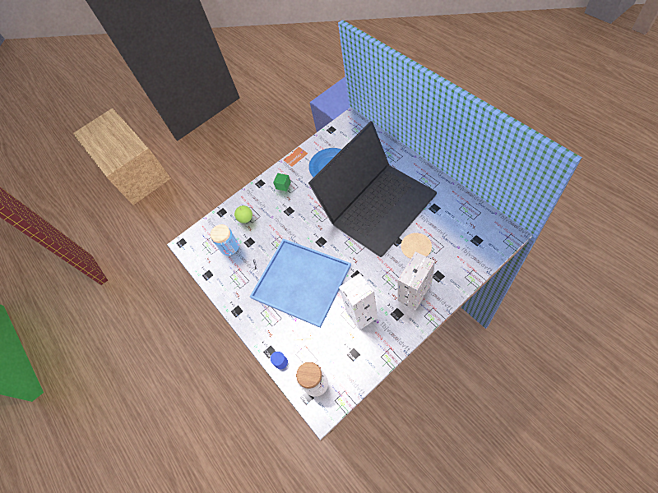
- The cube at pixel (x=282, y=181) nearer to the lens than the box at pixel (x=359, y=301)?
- No.
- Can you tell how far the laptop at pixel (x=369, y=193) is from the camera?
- 153 centimeters.
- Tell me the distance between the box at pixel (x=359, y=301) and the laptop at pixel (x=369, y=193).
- 52 centimeters.
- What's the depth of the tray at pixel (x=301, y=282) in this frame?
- 141 centimeters.
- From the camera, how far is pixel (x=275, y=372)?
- 128 centimeters.
